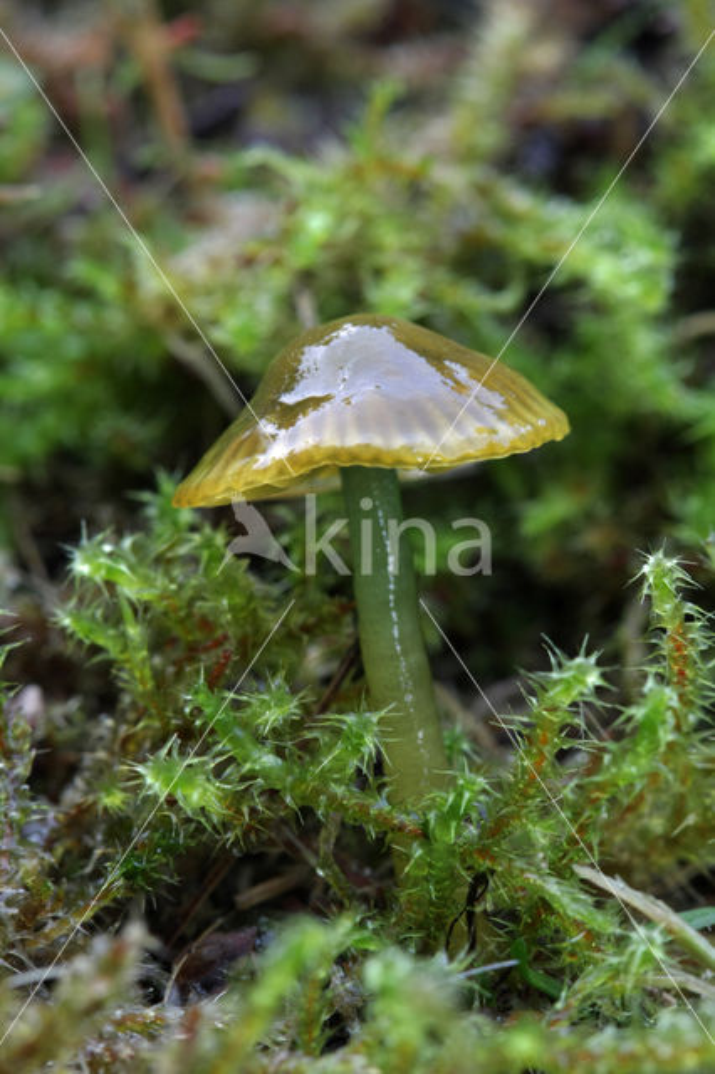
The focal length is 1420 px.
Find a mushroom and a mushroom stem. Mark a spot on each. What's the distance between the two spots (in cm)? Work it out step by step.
Mushroom: at (366, 442), depth ≈ 9.1 cm
Mushroom stem: at (391, 635), depth ≈ 10.4 cm
Difference in the image plane ≈ 1.3 cm
Depth difference = 10.4 − 9.1 = 1.3 cm
Straight-line distance = √(difference in the image plane² + depth difference²) = √(1.3² + 1.3²) = 1.8 cm
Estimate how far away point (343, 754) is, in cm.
9.5
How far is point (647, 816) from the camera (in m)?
0.10
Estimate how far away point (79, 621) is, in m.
0.10
